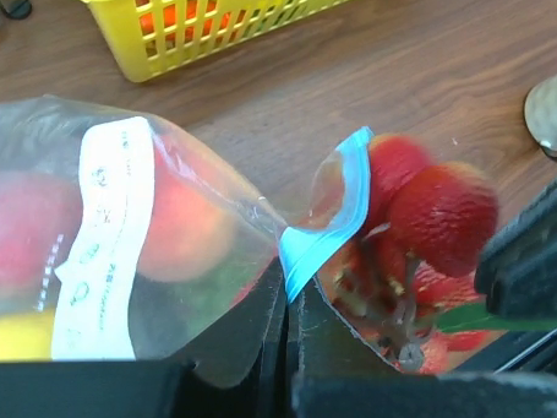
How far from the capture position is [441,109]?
0.500 m

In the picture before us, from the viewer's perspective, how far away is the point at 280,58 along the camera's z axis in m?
0.463

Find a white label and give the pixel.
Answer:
[105,235]

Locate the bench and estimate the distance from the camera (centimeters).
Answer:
(435,38), 50.7 centimeters

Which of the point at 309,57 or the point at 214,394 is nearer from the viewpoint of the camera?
the point at 214,394

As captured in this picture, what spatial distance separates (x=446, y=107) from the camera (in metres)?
0.502

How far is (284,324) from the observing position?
3.96 inches

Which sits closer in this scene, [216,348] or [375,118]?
[216,348]

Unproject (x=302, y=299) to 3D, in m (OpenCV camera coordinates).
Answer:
(0.006, 0.021, 0.111)

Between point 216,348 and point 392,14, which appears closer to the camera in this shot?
point 216,348

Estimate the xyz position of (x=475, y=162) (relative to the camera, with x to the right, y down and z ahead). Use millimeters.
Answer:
(215, -51, 503)

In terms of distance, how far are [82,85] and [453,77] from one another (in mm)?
374

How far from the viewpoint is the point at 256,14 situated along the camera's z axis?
1.261ft

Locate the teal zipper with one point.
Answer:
(355, 191)

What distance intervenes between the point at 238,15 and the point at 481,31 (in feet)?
1.028

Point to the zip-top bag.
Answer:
(203, 260)

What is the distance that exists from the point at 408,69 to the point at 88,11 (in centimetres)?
31.4

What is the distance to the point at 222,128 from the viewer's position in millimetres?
444

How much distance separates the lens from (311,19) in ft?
1.559

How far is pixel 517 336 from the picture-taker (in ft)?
1.627

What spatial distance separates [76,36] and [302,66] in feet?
0.672
